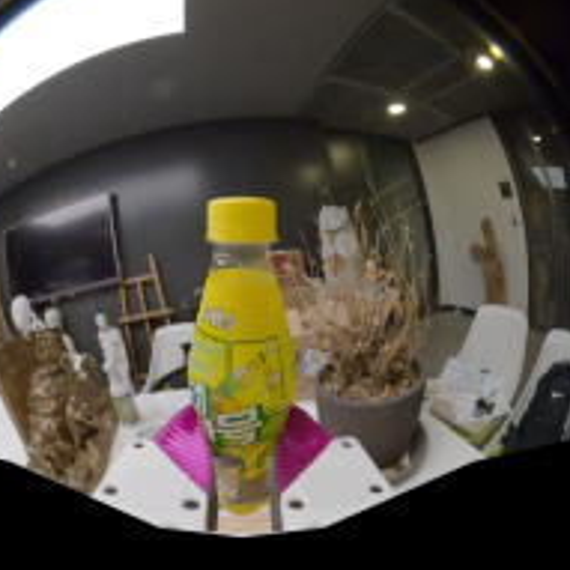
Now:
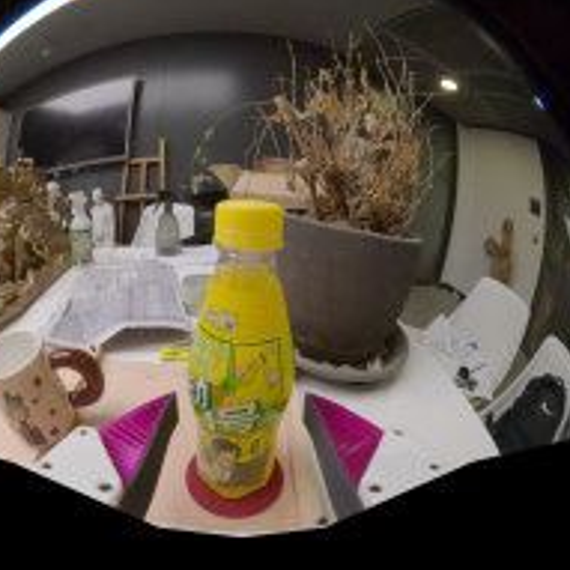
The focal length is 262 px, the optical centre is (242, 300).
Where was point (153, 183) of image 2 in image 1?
[152, 301]
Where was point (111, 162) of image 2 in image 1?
[107, 285]
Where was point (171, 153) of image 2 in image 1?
[163, 269]
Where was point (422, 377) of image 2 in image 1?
[441, 450]
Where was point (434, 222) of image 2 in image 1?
[419, 254]
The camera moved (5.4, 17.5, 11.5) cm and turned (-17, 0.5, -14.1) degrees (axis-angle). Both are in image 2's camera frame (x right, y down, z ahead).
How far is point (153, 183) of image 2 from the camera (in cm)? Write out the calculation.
In image 1: (152, 301)
Lens distortion: too large to triangulate
Estimated depth ≈ 211.5 cm
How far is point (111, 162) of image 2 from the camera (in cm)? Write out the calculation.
In image 1: (107, 285)
Lens distortion: too large to triangulate
Estimated depth ≈ 196.4 cm
